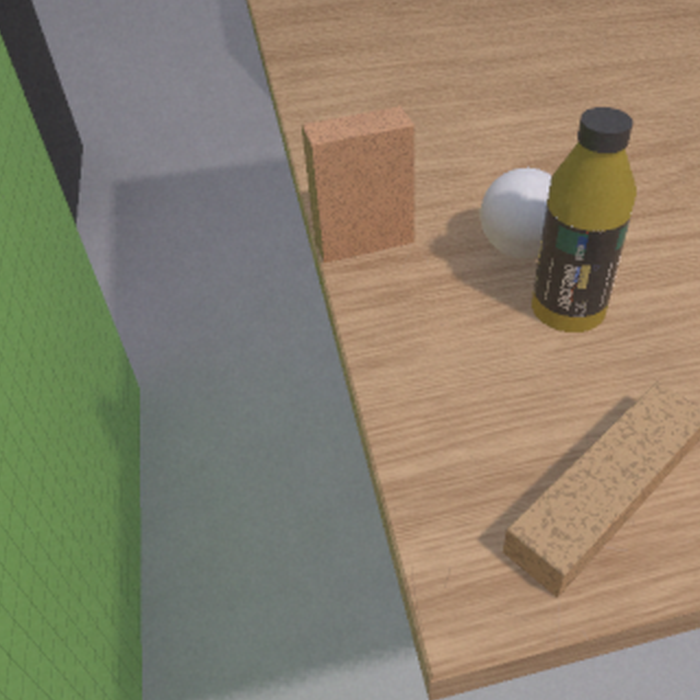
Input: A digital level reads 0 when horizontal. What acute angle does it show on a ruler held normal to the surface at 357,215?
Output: about 0°
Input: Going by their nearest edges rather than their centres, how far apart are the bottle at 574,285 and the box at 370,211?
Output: about 10.6 centimetres
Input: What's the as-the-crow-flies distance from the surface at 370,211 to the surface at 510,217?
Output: about 10.3 centimetres
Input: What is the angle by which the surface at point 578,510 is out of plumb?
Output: about 90°
